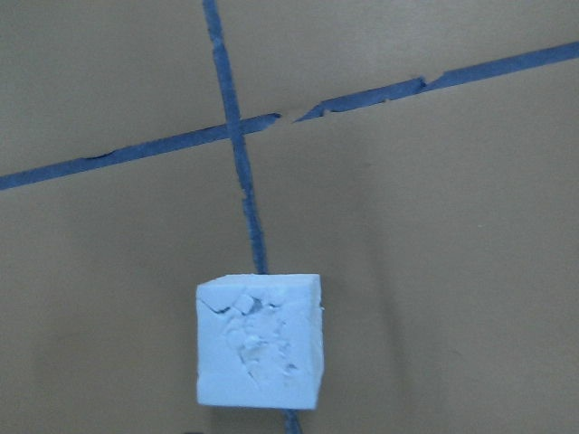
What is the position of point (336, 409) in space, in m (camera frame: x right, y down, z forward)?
(0.029, 0.122, 0.263)

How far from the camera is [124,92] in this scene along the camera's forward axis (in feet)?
0.966

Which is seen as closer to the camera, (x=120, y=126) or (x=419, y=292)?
(x=419, y=292)

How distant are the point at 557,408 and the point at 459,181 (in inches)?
5.77

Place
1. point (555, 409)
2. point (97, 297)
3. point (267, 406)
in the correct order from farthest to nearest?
point (97, 297)
point (555, 409)
point (267, 406)

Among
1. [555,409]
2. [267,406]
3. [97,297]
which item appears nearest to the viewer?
[267,406]

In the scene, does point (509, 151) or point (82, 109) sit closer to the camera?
point (509, 151)

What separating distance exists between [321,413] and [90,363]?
0.161m

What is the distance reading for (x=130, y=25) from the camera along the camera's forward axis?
296mm

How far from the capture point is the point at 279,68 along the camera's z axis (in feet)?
0.918

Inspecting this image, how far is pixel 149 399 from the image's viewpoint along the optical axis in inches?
11.07

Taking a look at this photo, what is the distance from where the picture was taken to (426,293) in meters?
0.260

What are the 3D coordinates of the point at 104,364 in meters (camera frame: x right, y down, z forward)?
(-0.128, 0.103, 0.287)

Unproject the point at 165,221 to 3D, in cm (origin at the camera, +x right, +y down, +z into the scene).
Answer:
(-8.6, 0.4, 28.6)

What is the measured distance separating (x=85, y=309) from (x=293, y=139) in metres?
0.186

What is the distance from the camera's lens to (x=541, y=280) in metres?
0.251

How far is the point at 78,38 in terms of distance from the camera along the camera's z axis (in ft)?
0.988

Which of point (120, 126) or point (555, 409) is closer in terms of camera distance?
point (555, 409)

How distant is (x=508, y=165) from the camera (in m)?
0.257

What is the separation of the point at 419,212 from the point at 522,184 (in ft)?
0.208

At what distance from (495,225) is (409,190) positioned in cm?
5.6

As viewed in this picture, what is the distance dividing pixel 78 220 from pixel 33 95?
0.099 m

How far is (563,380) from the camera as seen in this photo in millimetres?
247
